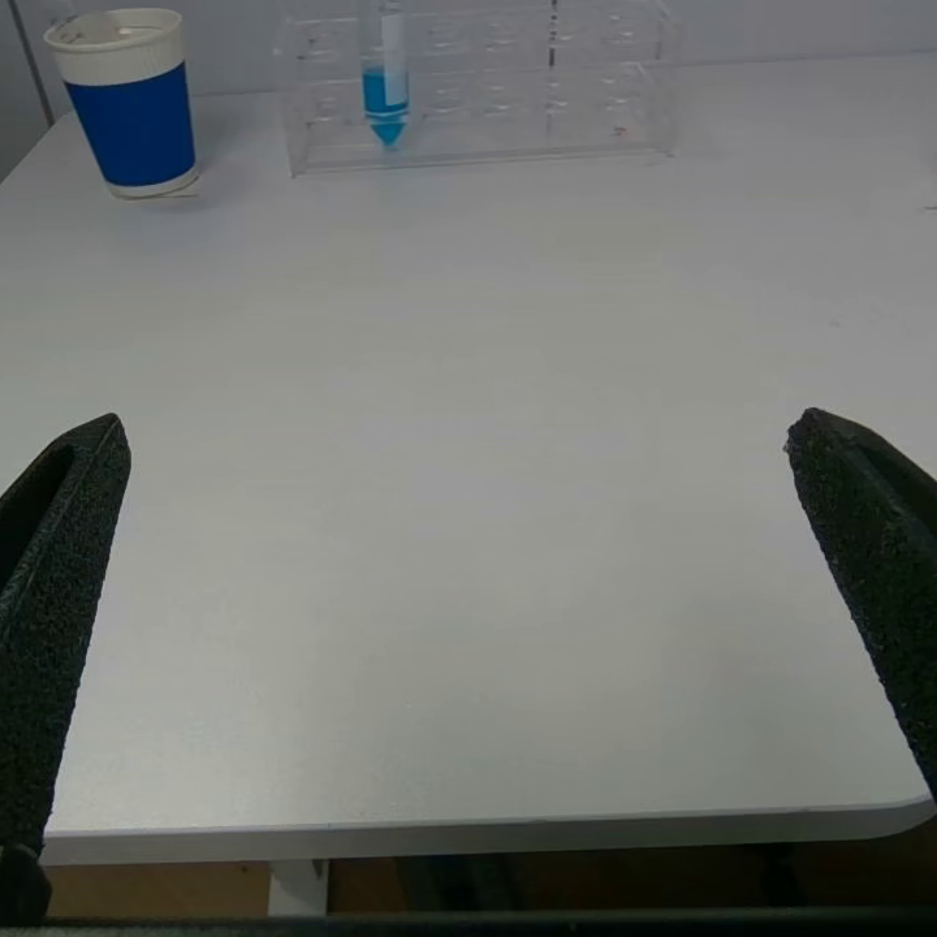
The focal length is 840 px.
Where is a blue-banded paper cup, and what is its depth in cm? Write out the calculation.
Location: (119, 47)
Edge pixels: (75, 109), (188, 97)
Apparent span = sqrt((188 - 75)^2 + (109 - 97)^2) = 114 px
Physical span: about 6.5 cm
Distance from the camera = focal length * physical span / apparent span = 840 * 6.5 / 114 = 47.9 cm
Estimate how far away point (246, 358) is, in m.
0.375
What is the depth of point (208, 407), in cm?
34.9
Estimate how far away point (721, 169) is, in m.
0.490
